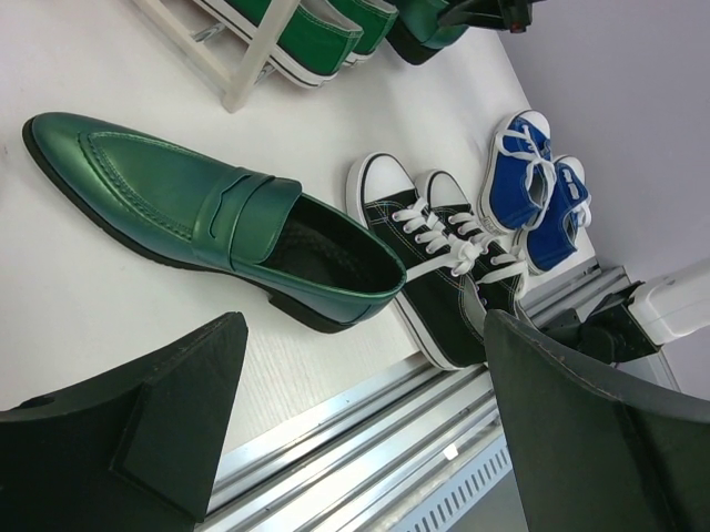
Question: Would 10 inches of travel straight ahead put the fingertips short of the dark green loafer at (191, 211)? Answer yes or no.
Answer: No.

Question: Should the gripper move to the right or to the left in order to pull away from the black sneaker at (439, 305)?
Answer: left

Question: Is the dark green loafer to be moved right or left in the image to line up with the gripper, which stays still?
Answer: right

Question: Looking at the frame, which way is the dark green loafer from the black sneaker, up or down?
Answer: up

